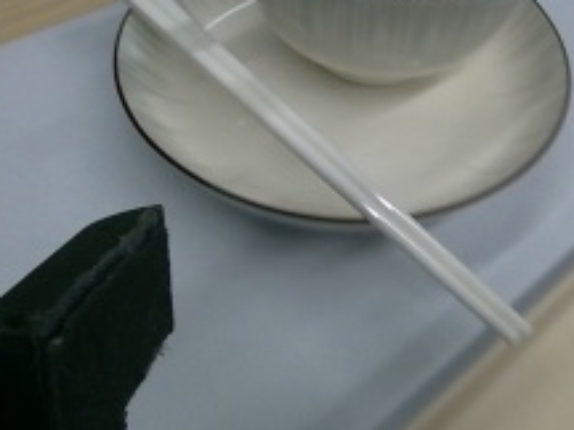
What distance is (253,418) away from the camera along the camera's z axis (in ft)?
0.584

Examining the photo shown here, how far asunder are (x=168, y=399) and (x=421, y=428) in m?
0.077

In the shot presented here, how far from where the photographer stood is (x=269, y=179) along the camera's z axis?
22.2cm

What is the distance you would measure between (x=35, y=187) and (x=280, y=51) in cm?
11.6

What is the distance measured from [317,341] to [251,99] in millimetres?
86

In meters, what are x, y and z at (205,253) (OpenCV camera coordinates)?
(-0.028, 0.014, 0.212)

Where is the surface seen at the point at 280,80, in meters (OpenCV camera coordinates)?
(-0.002, -0.059, 0.252)

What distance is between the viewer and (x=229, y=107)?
0.805 feet

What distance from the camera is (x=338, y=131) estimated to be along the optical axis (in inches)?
9.22

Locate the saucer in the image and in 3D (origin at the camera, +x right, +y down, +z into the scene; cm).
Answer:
(458, 131), at (7.1, -3.5, 23.1)

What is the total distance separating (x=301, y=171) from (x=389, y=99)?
54 mm

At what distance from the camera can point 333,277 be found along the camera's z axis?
0.204 meters

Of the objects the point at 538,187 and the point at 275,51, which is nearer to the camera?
the point at 538,187

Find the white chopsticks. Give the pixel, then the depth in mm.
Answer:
(298, 131), 195 mm

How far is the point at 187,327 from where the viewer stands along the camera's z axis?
19.5cm

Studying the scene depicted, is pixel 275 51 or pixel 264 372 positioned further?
pixel 275 51

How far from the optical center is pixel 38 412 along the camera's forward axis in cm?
6.6

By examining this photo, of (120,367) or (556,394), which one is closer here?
(120,367)

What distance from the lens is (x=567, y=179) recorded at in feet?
0.743
